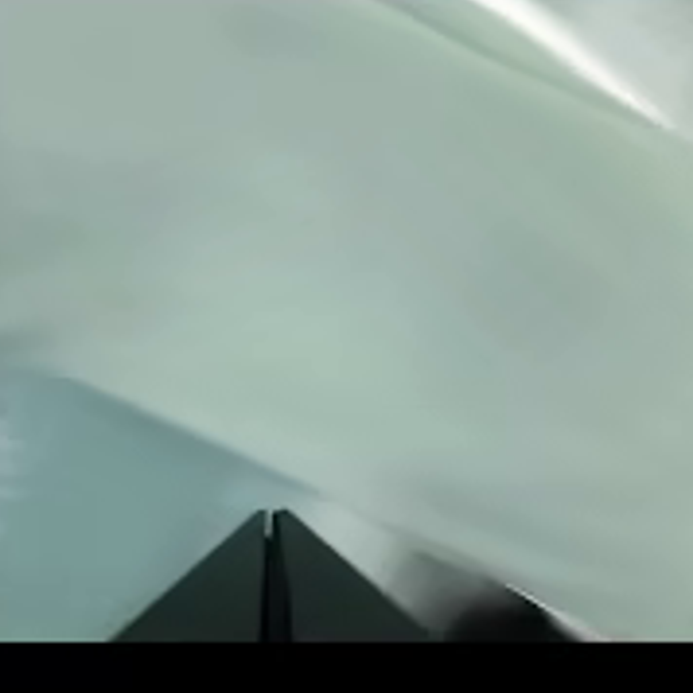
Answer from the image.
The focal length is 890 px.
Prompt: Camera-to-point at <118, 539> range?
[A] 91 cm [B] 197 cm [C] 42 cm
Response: C

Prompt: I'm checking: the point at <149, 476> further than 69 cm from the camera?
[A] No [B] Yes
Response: A

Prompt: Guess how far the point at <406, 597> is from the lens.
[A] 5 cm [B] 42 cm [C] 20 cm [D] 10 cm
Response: B

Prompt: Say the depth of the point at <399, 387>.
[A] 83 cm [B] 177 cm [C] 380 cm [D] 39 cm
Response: D

